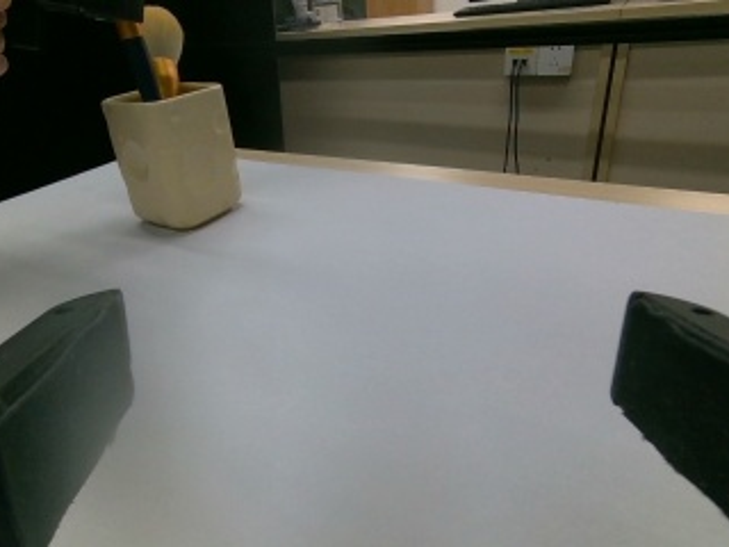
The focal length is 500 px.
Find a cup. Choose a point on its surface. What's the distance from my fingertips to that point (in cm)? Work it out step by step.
Where the fingertips would meet: at (364, 301), depth ≈ 11.2 cm
Cup: at (174, 142), depth ≈ 38.7 cm
Forward = object depth − fingertip depth = 38.7 − 11.2 = 27.5 cm
Right of the fingertips ≈ -12.7 cm
Down from the fingertips ≈ -10.8 cm
Total distance = √(forward² + right² + down²) = √(27.5² + (-12.7)² + (-10.8)²) = 32.2 cm
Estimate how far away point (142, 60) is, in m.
0.376
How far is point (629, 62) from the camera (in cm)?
123.4
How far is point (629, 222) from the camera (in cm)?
35.4
